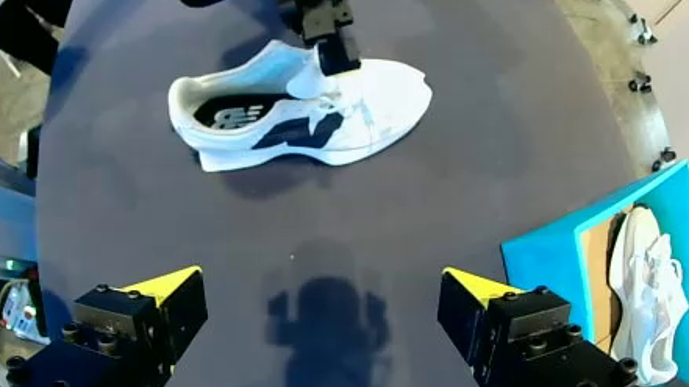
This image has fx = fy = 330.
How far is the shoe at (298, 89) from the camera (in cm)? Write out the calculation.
Actual span: about 11.1 cm
Edges: (297, 49), (302, 153)
Span in the image = sqrt((302 - 297)^2 + (153 - 49)^2) = 104 px
Depth = focal length * actual span / span in the image = 330 * 11.1 / 104 = 35.2 cm
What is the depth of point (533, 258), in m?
0.286
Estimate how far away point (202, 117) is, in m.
0.347
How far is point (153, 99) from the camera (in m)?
0.416
